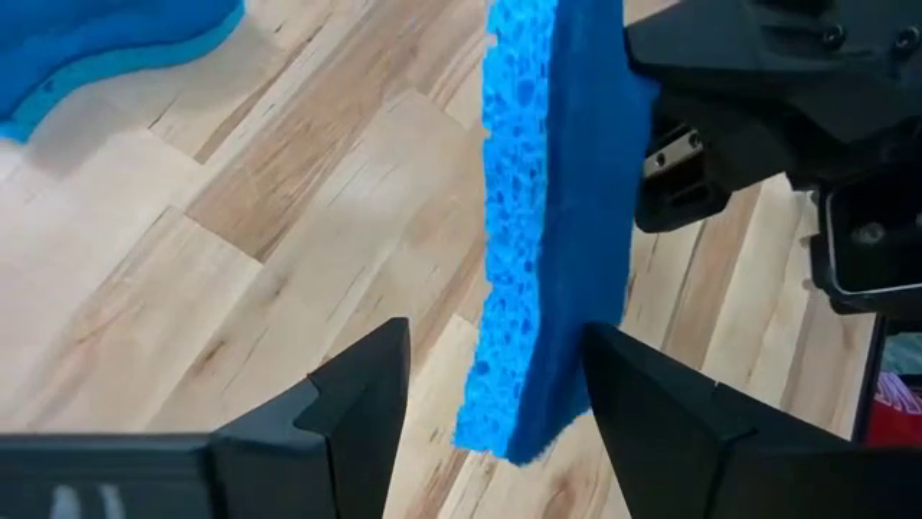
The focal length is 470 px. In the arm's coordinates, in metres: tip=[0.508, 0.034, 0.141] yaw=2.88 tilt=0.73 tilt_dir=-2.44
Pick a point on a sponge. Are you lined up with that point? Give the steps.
Sponge: at (555, 216)
Spot straight below the gripper: (507, 345)
Offset right in the picture ≈ -0.002 m
Offset up in the picture ≈ 0.025 m
Picture right, in the arm's axes = (cos(yaw), sin(yaw)) = (cos(2.88), sin(2.88)) = (-0.966, 0.259)
Picture up, in the arm's axes = (-sin(yaw), cos(yaw)) = (-0.259, -0.966)
Move = offset right · picture right + offset up · picture up = -0.002 · (-0.966, 0.259) + 0.025 · (-0.259, -0.966) = (-0.005, -0.025) m
Goal = tip + move = (0.508, 0.034) + (-0.005, -0.025) = (0.503, 0.009) m
Length of the move = √((-0.005)² + (-0.025)²) = 0.025 m
Lined up (within 0.02 m)? 0.025 ≥ 0.02, so no
